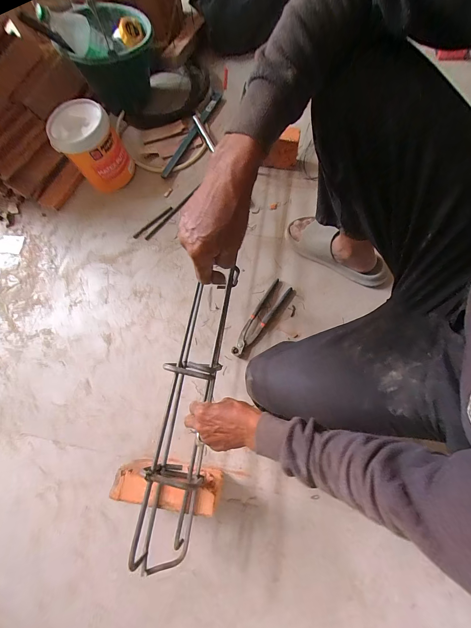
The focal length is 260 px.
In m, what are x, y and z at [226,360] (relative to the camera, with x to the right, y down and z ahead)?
(-0.020, 0.109, 0.623)

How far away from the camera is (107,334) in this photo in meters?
0.67

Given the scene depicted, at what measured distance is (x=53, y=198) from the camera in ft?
2.53

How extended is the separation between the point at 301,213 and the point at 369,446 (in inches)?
24.50

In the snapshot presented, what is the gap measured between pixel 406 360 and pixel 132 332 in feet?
1.92

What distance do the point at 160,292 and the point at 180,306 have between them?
6.7 centimetres

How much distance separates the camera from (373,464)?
272mm

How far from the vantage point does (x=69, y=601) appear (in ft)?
1.71

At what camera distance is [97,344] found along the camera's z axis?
661mm

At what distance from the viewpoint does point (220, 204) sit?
269mm

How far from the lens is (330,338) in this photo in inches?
16.34

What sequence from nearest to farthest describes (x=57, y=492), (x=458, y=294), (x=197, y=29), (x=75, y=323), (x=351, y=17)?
1. (x=351, y=17)
2. (x=458, y=294)
3. (x=57, y=492)
4. (x=75, y=323)
5. (x=197, y=29)

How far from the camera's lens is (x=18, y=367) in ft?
2.16

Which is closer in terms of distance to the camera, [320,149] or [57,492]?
[320,149]

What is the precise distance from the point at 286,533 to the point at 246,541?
3.22 inches

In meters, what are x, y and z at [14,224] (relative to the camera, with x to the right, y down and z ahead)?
(-0.642, -0.264, 0.784)

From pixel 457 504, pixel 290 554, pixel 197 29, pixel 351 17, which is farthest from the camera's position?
pixel 197 29

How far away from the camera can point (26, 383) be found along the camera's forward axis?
2.113 feet

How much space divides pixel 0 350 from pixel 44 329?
0.365 feet

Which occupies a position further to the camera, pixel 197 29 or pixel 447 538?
pixel 197 29

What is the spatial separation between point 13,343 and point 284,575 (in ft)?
2.60

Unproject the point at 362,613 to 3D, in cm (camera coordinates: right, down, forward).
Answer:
(23.5, 54.5, 47.7)
